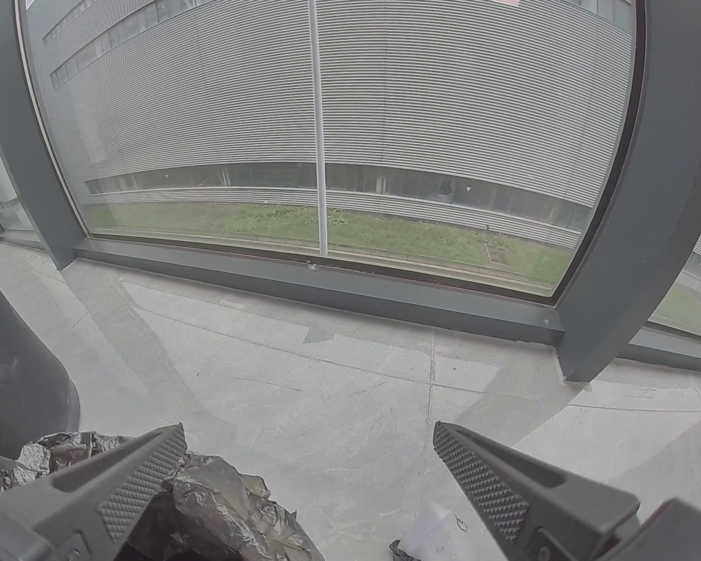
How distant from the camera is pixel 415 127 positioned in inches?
14.82

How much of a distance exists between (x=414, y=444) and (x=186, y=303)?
519 mm

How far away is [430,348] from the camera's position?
1.520 feet

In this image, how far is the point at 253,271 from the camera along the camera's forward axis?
1.768ft

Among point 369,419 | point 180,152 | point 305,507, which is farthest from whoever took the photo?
point 180,152

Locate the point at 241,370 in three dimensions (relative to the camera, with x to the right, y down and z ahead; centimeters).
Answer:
(-17.8, 15.0, 40.2)

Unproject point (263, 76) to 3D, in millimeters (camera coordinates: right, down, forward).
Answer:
(-127, -331, 355)

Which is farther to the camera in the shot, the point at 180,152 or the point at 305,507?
the point at 180,152

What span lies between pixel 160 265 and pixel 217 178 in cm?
28.5

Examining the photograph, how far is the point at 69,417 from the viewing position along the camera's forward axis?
0.800ft

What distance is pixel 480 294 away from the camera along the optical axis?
0.509 metres

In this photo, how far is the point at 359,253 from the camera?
1.774 ft

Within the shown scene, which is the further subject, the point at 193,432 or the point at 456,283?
the point at 456,283

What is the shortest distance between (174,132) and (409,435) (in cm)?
68.7

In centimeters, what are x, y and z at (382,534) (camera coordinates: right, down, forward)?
(5.1, 29.4, 23.8)

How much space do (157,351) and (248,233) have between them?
1.035ft

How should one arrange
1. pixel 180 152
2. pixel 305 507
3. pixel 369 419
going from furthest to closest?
pixel 180 152 → pixel 369 419 → pixel 305 507

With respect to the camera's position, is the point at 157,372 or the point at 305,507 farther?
the point at 157,372

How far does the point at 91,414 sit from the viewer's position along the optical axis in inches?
11.24

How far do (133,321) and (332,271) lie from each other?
0.454 meters

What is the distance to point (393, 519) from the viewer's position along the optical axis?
0.830ft

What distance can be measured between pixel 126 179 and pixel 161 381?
20.96 inches

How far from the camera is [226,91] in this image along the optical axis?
1.227 ft
